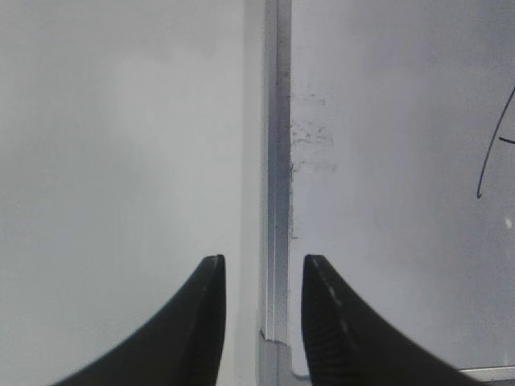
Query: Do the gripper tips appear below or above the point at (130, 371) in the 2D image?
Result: The gripper tips appear above the point at (130, 371) in the 2D image.
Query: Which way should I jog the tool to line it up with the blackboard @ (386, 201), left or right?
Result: Right for the blackboard @ (386, 201).
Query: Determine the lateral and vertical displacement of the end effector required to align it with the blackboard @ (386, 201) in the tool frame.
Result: It's 9.1 centimetres right and 4.4 centimetres down in the gripper's frame.
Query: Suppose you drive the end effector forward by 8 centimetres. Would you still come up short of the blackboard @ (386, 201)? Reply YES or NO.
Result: YES
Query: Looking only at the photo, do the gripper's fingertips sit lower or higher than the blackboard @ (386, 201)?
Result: In the photo, the gripper's fingertips appear lower than the blackboard @ (386, 201).
